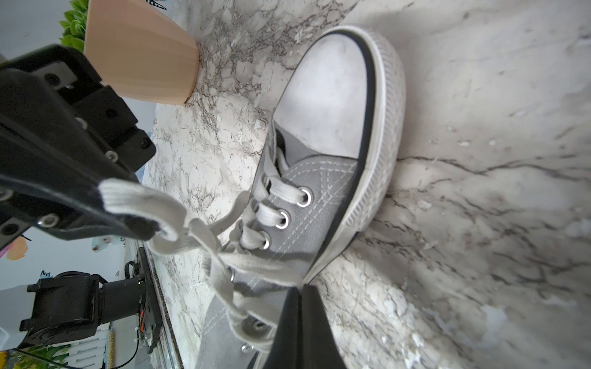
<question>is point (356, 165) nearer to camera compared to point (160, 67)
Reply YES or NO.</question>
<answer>YES.</answer>
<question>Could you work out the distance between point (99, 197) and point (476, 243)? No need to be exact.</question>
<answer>approx 14 centimeters</answer>
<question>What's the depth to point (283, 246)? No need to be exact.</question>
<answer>11 centimeters from the camera.</answer>
